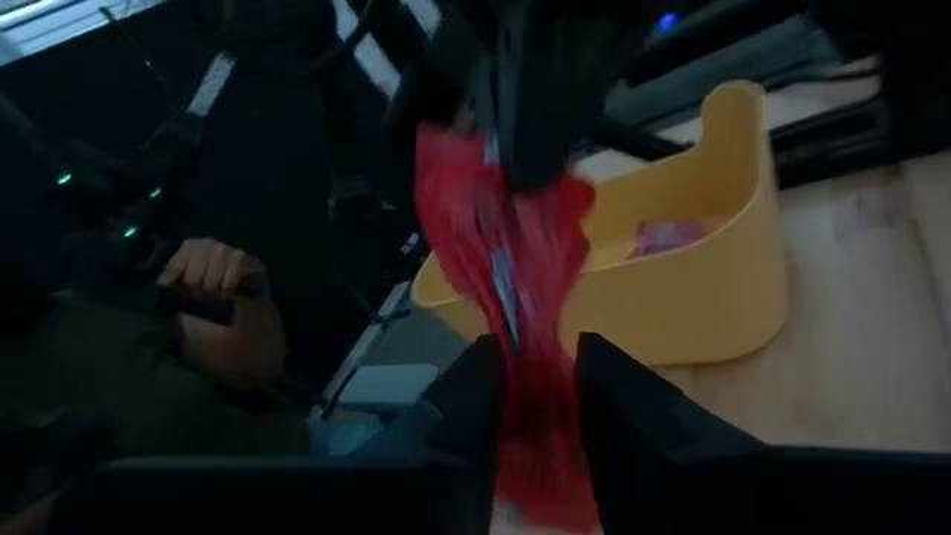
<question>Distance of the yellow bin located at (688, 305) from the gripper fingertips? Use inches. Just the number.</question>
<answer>8.3</answer>
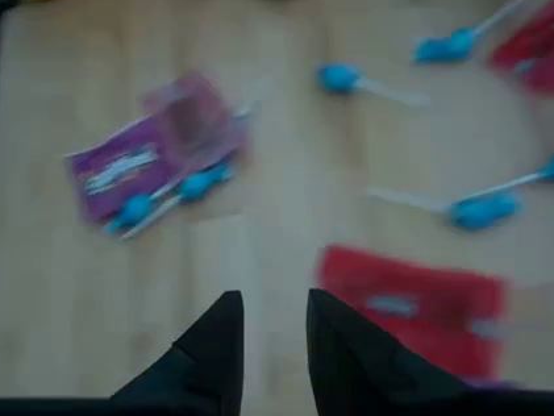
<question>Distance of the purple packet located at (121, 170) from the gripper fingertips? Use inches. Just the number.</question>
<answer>10.4</answer>
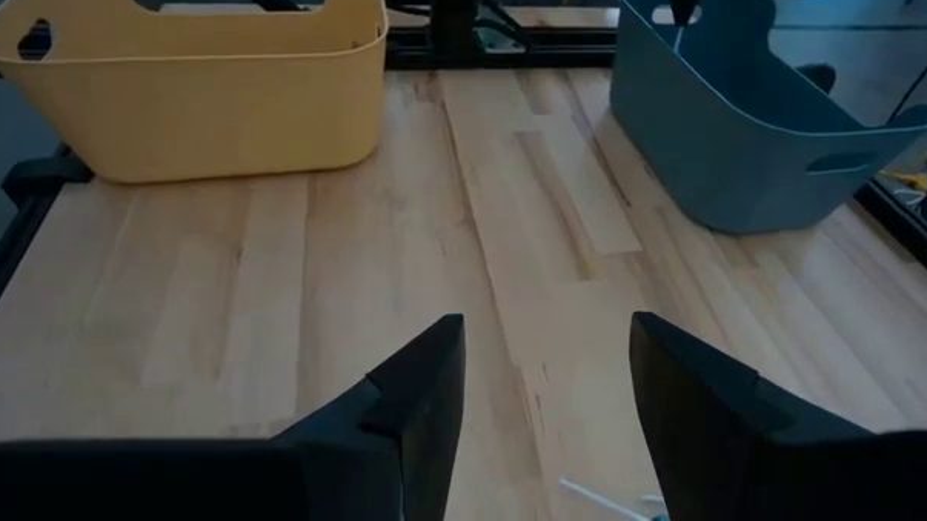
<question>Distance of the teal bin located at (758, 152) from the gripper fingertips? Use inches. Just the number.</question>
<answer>13.0</answer>
